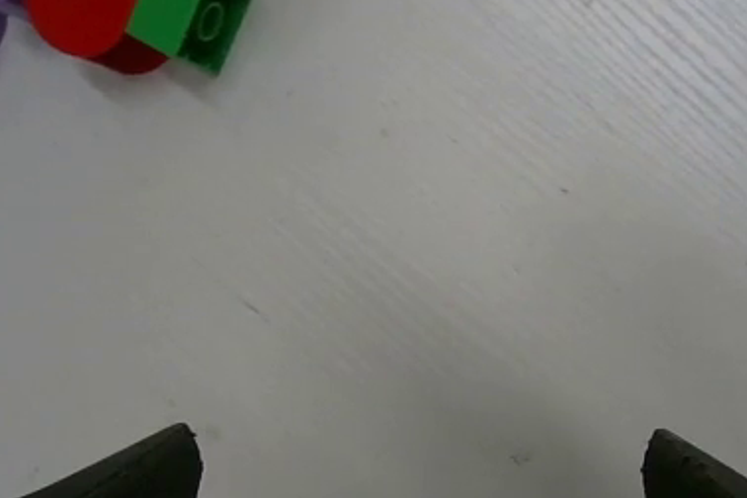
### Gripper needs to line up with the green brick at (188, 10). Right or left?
Left.

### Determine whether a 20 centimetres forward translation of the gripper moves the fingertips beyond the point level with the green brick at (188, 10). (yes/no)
Yes.

